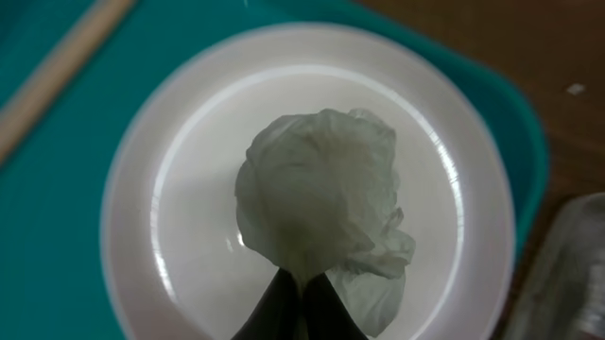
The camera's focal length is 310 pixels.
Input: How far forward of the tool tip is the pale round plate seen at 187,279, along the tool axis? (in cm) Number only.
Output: 3.1
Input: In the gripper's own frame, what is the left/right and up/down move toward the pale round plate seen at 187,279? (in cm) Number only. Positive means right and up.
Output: (-5.0, -2.9)
